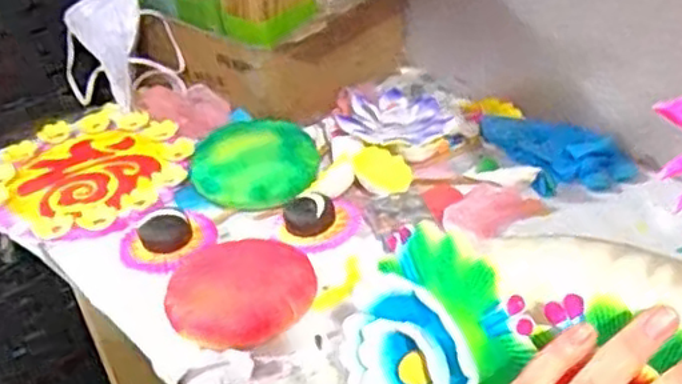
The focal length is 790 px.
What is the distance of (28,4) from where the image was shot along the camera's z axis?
84.1cm

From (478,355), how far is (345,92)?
503 millimetres

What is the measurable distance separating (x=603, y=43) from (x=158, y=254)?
43.8cm

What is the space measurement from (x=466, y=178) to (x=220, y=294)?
0.866 feet

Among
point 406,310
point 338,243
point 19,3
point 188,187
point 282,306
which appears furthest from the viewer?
point 19,3

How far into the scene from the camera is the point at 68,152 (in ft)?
2.724

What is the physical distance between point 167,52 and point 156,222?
0.863ft

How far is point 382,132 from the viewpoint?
0.748 m

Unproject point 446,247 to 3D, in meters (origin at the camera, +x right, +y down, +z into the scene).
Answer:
(0.053, 0.028, 0.394)

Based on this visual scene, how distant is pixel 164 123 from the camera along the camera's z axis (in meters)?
0.836

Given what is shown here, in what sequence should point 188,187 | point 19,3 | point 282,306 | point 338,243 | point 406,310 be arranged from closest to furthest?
point 406,310 < point 282,306 < point 338,243 < point 188,187 < point 19,3

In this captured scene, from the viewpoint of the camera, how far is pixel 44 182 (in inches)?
31.08

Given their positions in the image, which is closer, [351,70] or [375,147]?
[375,147]

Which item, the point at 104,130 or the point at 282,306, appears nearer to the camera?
the point at 282,306

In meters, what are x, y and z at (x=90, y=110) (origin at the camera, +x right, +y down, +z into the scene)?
(-0.274, -0.091, 0.904)

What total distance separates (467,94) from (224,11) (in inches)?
10.48

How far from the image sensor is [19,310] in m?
0.986

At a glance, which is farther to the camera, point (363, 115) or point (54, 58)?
point (54, 58)

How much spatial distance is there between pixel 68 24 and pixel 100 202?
0.195 meters

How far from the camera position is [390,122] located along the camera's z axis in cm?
75.5

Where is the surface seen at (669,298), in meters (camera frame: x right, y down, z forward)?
(0.167, 0.054, 0.388)

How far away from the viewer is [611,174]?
71.0cm

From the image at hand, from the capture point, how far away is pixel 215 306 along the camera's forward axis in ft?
1.964
